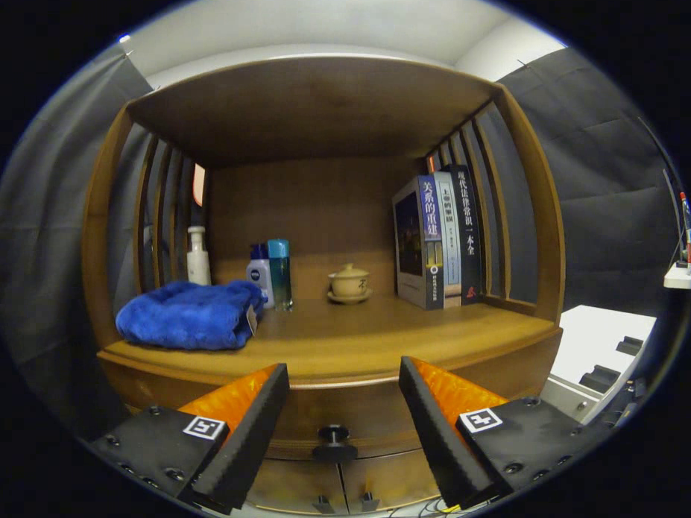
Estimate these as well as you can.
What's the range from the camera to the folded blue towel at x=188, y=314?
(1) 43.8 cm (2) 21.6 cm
2
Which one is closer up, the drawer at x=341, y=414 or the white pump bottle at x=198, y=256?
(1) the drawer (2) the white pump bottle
1
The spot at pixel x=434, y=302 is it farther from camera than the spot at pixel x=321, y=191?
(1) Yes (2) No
2
